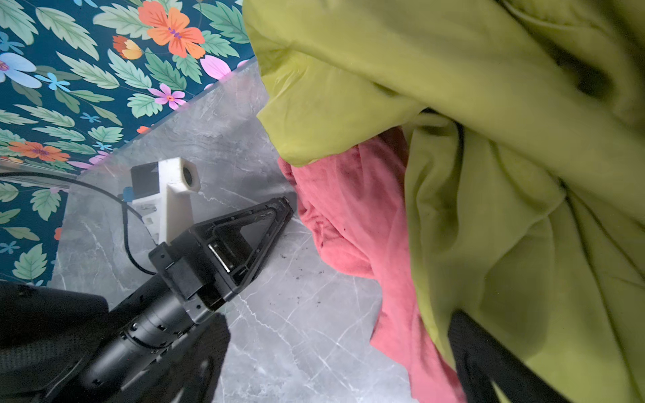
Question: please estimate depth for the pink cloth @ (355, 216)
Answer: It's 17.5 cm away.

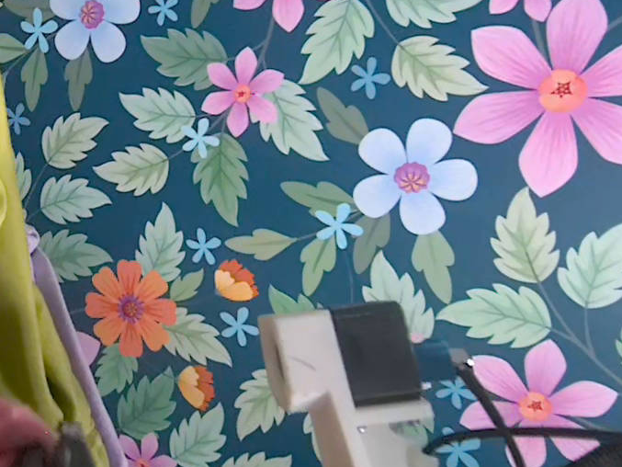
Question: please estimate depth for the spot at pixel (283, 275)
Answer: It's 59.3 cm away.

